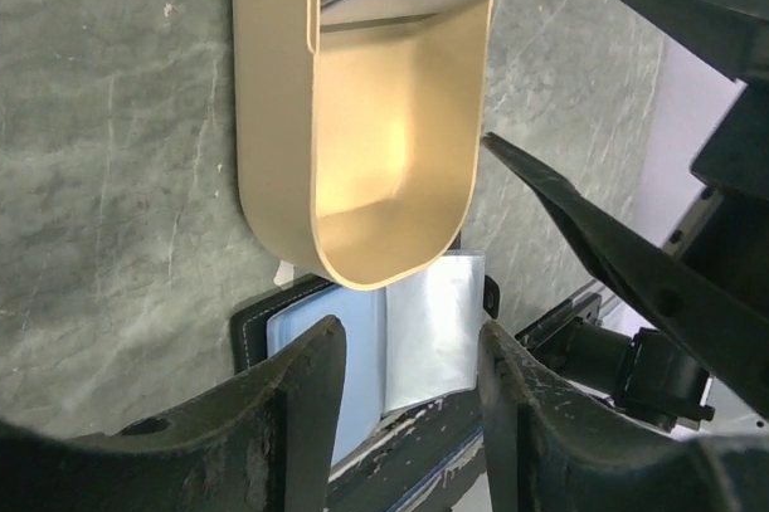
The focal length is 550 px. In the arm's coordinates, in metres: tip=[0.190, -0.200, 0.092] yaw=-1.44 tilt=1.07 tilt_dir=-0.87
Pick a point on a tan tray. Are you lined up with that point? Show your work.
Tan tray: pixel (358, 97)
Spot straight below the gripper: (211, 253)
Gap right in the picture ≈ 0.076 m
Gap up in the picture ≈ 0.048 m
Picture right, in the arm's axes = (cos(yaw), sin(yaw)) = (cos(-1.44), sin(-1.44)) = (0.130, -0.991)
Picture up, in the arm's axes = (-sin(yaw), cos(yaw)) = (0.991, 0.130)
Move = gap right * picture right + gap up * picture up = 0.076 * (0.130, -0.991) + 0.048 * (0.991, 0.130) = (0.057, -0.069) m
Goal = tip + move = (0.190, -0.200) + (0.057, -0.069) = (0.247, -0.269) m
Length of the move = sqrt(0.057^2 + (-0.069)^2) = 0.089 m
Lined up (within 0.02 m)? 0.089 >= 0.02, so no
